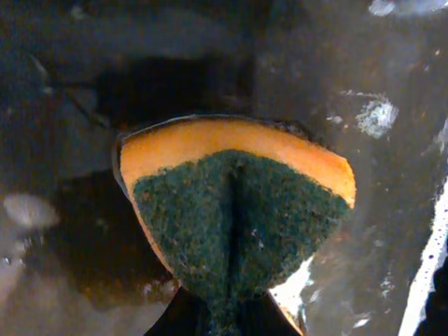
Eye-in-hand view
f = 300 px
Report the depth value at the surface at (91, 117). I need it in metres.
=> 0.076 metres
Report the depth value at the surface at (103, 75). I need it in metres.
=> 0.077 metres
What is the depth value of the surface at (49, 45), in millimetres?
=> 73 millimetres
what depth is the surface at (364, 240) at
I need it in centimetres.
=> 10.3 centimetres
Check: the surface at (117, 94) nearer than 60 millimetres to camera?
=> nope
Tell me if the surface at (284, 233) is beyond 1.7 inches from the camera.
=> yep
